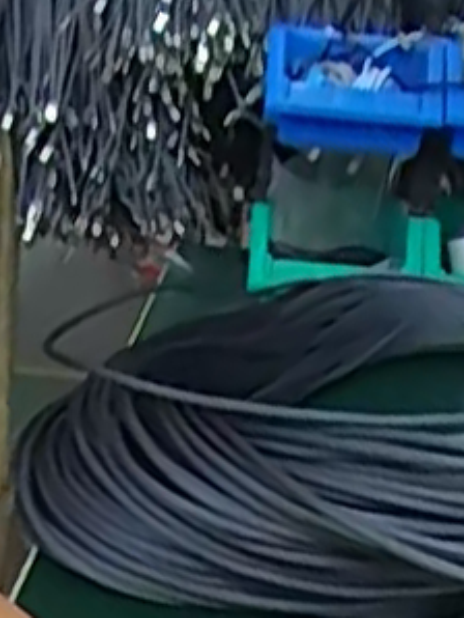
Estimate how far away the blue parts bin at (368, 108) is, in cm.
96.1
